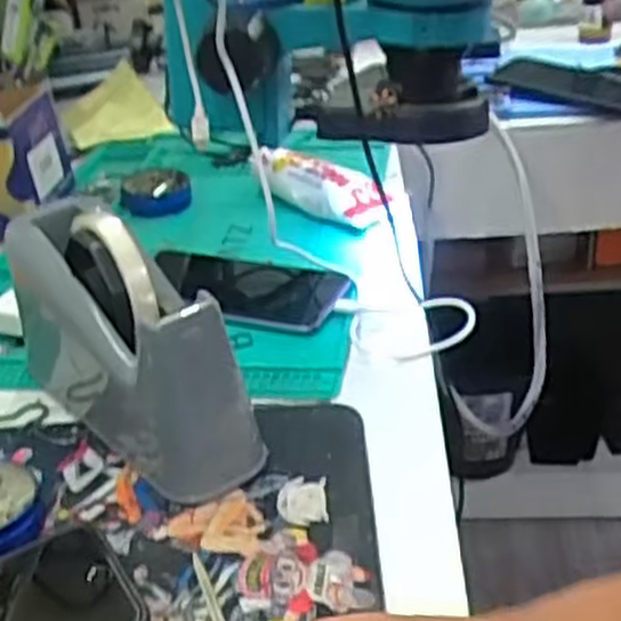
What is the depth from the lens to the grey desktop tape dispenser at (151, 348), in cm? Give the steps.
Edges: (5, 234), (264, 465)
Actual size parallel to the image plane ≈ 19.9 cm
Size in the image = √((264 - 5)² + (465 - 234)²) = 347 px
Focal length ≈ 920 px
Distance from the camera = focal length · actual size / size in the image = 920 · 19.9 / 347 = 52.8 cm
